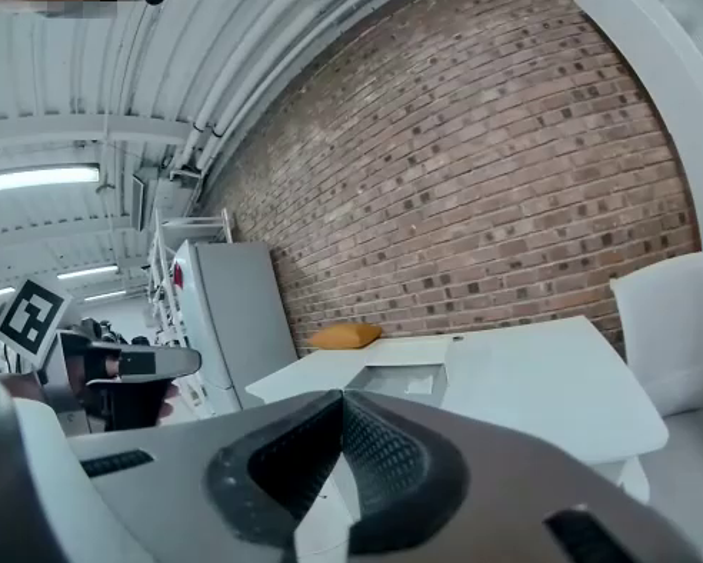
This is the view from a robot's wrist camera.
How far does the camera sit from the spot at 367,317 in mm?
1114mm.
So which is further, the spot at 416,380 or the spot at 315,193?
The spot at 315,193.
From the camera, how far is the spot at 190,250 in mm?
1007mm.
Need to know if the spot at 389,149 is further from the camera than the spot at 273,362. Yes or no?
No.
